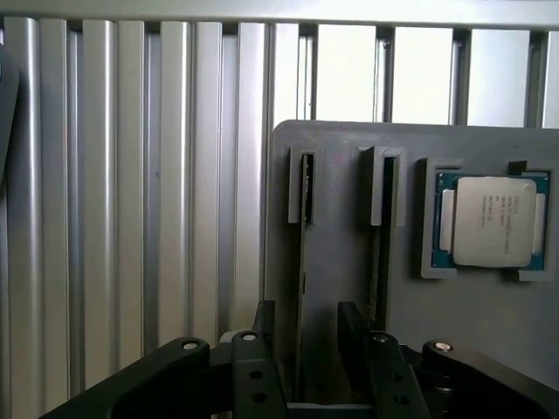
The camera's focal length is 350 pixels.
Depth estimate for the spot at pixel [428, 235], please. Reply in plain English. It's about 16.2 centimeters away.
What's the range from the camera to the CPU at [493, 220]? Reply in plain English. Estimated at 15.8 centimeters.
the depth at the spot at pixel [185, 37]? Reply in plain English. Around 17.8 centimeters.
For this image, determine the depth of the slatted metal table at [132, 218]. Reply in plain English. Its depth is about 18.3 centimeters.
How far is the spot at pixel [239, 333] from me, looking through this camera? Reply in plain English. It's roughly 11.0 centimeters from the lens.
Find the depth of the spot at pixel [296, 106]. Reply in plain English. Roughly 17.9 centimeters from the viewpoint.
